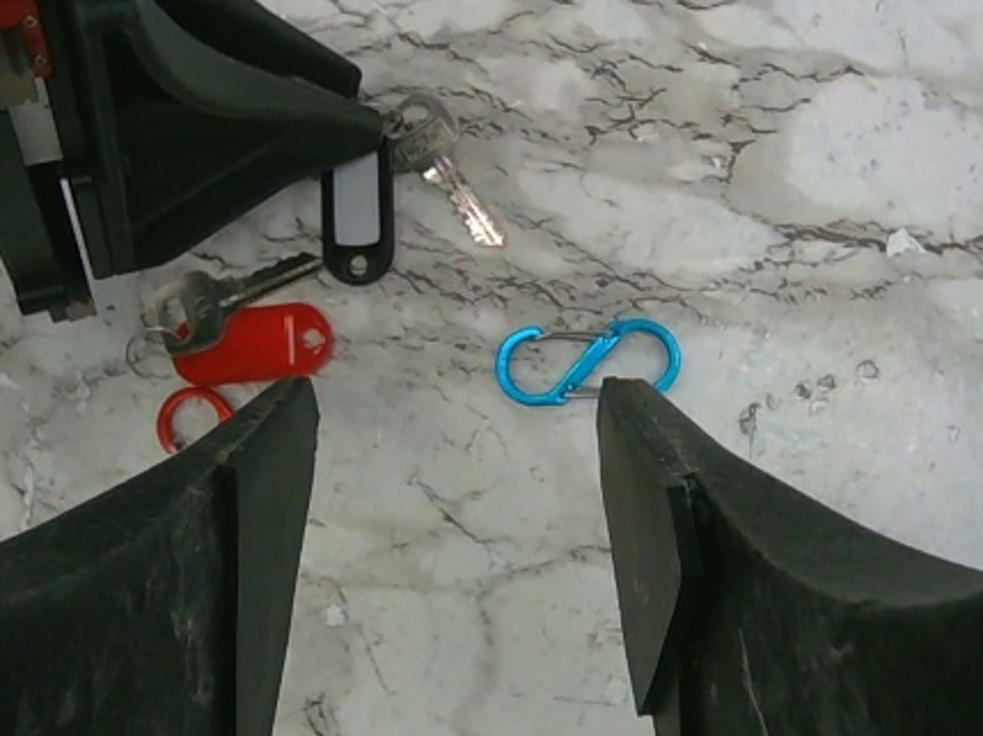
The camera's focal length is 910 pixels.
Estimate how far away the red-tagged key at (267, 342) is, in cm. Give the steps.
True span ~ 3.9 cm
Edge pixels: (203, 351), (332, 334)
Span in pixels = sqrt((332 - 203)**2 + (351 - 334)**2) = 130 px
Depth = focal length * true span / span in pixels = 910 * 3.9 / 130 = 27.3 cm
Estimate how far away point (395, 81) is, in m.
0.273
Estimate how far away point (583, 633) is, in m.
0.253
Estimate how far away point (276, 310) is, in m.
0.267
